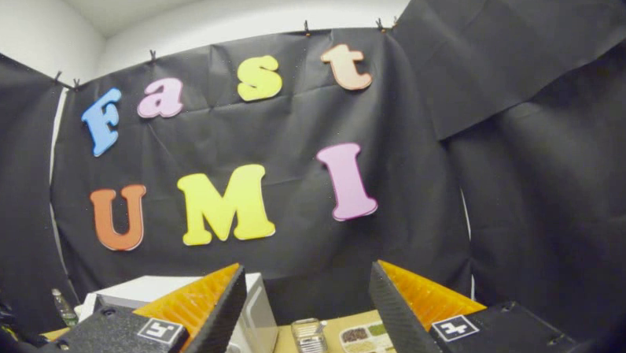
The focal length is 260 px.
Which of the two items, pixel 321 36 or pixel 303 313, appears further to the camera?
pixel 321 36

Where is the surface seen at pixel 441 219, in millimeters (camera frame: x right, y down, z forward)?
(488, 187, 854)

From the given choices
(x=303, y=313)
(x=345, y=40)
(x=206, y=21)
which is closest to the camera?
(x=303, y=313)

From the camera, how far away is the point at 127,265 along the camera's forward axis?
77.6 cm

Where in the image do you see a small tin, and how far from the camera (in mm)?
(308,336), 556 mm

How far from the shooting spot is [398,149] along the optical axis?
0.930 metres

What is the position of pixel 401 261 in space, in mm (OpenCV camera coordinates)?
(330, 355, 846)

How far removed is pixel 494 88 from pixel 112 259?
1603mm

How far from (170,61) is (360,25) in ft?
3.307

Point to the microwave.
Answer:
[255,327]

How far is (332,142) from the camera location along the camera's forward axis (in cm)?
92.8

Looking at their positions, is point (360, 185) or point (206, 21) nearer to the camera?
point (360, 185)

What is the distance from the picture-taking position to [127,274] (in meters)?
0.765

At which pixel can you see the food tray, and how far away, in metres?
(366, 339), 0.537 metres

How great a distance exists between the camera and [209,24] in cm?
138.3

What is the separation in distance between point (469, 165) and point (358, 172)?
42.3cm

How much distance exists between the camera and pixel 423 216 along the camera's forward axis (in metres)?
0.865

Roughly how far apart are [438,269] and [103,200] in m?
1.410

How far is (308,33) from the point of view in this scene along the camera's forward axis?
1.053m

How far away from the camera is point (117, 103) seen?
2.953 feet
